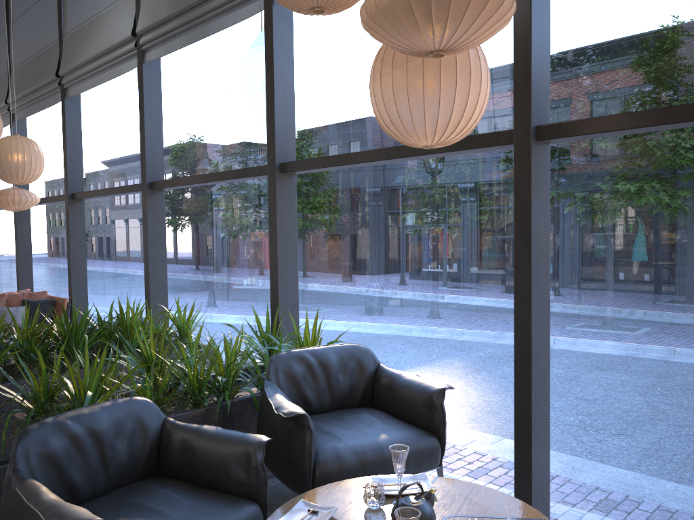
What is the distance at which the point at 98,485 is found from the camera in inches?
104

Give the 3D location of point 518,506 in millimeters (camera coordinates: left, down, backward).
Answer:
(-673, 969, -2365)

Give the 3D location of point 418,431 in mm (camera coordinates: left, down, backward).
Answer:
(-383, 921, -3220)

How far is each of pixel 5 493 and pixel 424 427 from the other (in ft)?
6.56

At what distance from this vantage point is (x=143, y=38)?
5.81 metres

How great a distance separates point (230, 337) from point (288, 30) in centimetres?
233

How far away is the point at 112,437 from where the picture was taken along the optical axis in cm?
273

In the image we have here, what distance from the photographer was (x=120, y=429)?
9.10 ft

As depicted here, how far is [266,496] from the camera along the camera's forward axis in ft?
8.72

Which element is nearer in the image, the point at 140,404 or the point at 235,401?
the point at 140,404

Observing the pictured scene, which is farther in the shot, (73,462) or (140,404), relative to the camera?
(140,404)

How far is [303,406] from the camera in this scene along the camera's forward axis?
11.6 feet

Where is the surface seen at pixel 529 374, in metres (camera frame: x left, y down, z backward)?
(-0.93, 0.58, -3.07)

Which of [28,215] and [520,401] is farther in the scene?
[28,215]

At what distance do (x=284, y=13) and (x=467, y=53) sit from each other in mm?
2741

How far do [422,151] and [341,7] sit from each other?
1526mm

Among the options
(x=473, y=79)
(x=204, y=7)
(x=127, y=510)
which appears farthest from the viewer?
(x=204, y=7)

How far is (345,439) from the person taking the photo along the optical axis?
3.06 m

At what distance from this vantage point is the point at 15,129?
8849 millimetres

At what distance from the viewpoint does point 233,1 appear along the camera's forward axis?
4.78 metres

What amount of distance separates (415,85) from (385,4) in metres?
0.49

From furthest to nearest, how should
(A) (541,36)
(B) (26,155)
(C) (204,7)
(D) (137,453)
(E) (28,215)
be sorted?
(E) (28,215)
(B) (26,155)
(C) (204,7)
(A) (541,36)
(D) (137,453)

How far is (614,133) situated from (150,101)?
4.59 m
